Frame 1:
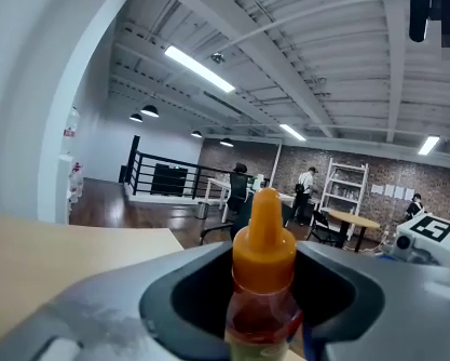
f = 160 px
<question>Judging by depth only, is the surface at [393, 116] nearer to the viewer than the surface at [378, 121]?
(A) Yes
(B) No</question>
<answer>A</answer>
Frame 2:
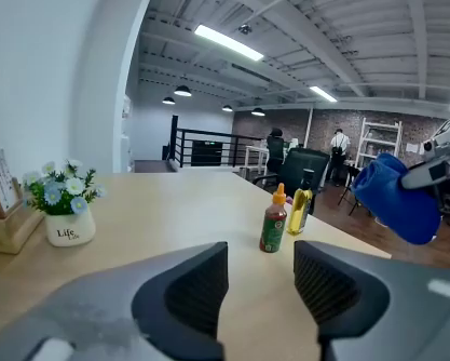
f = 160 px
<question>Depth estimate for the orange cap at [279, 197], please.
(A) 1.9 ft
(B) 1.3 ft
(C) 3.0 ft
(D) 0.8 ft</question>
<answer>B</answer>
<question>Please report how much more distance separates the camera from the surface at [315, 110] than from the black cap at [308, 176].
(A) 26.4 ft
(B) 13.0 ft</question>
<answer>B</answer>
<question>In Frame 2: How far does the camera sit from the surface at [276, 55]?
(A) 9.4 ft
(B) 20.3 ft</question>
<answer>A</answer>
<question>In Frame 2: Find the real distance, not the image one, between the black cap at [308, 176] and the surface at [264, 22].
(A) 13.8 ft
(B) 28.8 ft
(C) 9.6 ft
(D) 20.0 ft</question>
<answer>C</answer>
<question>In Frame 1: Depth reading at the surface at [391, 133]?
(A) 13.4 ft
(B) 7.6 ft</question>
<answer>B</answer>
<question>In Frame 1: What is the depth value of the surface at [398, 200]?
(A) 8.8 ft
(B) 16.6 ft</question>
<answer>A</answer>
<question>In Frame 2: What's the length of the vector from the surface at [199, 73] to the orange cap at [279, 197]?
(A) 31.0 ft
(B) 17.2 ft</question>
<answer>B</answer>
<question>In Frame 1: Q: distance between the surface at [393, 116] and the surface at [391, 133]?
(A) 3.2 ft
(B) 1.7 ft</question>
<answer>A</answer>
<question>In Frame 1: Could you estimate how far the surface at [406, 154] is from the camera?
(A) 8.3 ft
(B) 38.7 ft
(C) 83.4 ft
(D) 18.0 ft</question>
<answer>A</answer>
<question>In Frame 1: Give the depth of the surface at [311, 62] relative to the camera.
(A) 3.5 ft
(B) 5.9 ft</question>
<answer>B</answer>
